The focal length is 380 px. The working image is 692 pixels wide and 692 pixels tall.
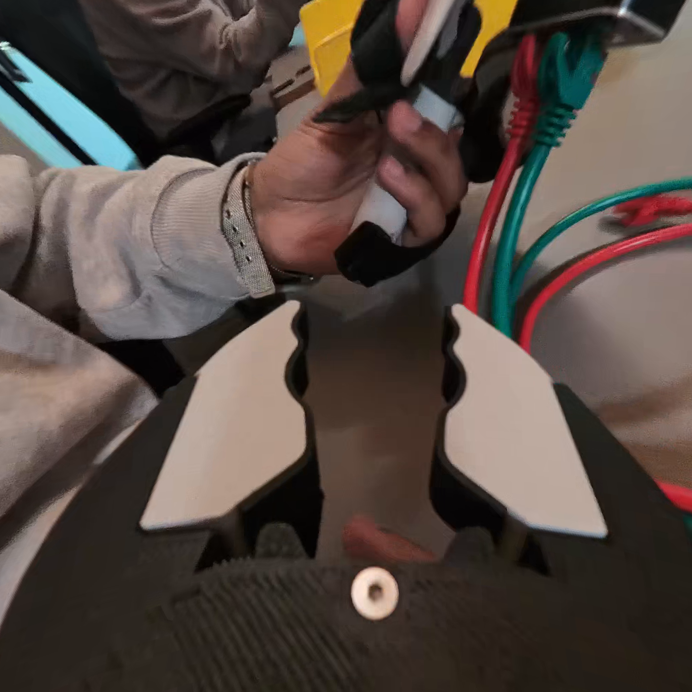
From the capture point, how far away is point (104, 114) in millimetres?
933

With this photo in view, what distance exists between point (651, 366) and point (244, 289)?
8.32 inches

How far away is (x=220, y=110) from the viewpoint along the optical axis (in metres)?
0.895

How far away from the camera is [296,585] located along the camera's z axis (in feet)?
0.175

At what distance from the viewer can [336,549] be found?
0.174 meters

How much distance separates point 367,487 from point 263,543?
128mm

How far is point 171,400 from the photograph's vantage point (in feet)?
0.295

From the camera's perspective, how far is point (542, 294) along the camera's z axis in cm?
18.2

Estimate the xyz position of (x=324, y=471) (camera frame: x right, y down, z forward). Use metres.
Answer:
(-0.010, 0.063, 0.199)

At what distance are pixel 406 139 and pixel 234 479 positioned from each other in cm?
14.5

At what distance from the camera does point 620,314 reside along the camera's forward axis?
170mm

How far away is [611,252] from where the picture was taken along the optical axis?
0.180m

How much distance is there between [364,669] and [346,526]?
13.6 cm

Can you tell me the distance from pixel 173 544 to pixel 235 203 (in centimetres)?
17.5

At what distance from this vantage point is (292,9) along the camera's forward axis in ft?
2.493

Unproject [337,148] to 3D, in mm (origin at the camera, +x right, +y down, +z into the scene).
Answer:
(-3, -92, 175)

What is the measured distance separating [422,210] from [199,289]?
0.155 meters

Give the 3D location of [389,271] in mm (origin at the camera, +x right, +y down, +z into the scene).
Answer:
(22, -37, 182)
